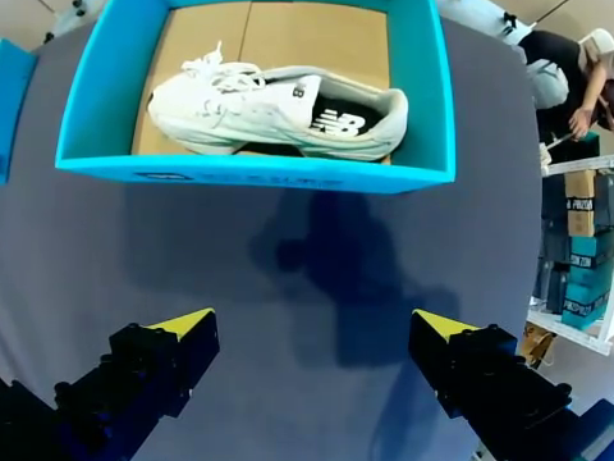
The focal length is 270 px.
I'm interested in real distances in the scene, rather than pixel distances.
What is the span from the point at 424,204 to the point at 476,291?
16.7 cm

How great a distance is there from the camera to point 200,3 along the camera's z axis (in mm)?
285

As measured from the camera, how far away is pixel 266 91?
21.5cm

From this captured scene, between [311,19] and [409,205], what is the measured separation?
30.3cm

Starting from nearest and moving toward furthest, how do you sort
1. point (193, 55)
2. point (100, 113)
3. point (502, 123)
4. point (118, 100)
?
point (100, 113) → point (118, 100) → point (193, 55) → point (502, 123)

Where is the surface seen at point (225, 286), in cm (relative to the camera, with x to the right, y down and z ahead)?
(-10.4, 7.2, 32.9)

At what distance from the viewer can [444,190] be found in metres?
0.34

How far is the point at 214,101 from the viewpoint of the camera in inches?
8.77

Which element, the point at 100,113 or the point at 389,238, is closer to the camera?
the point at 100,113

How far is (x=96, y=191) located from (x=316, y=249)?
33.7cm

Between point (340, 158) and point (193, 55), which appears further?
point (193, 55)

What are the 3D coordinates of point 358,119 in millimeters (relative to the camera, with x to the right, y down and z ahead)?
(56, -120, 272)

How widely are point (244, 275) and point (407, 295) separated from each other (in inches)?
8.52

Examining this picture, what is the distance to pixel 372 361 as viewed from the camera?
1.136 feet

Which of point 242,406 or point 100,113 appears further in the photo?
point 242,406

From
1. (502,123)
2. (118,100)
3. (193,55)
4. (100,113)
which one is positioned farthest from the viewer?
(502,123)

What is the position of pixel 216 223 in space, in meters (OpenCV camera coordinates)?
(-0.113, -0.008, 0.324)

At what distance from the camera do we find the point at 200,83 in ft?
0.74

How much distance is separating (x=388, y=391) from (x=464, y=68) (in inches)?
20.95

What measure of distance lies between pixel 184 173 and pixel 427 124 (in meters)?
0.23

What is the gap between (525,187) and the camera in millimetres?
345

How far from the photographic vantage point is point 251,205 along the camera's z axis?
12.78 inches

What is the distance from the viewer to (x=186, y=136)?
0.26 m
